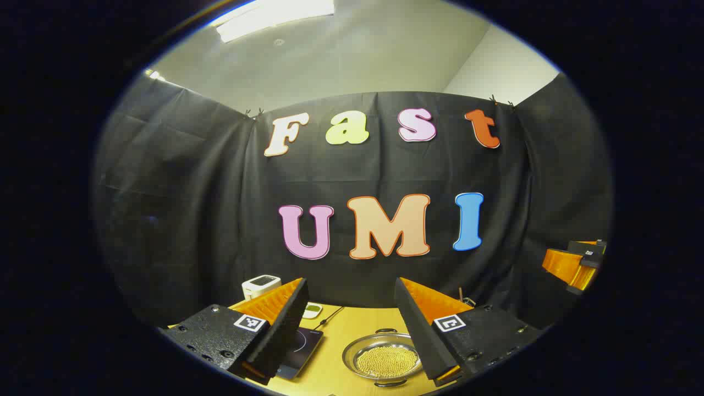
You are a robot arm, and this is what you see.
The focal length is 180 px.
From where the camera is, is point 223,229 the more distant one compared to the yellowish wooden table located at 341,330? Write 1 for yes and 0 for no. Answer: 1
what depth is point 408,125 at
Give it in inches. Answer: 30.6
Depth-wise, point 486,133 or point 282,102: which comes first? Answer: point 486,133
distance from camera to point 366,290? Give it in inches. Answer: 28.3
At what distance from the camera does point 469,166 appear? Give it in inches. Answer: 26.5
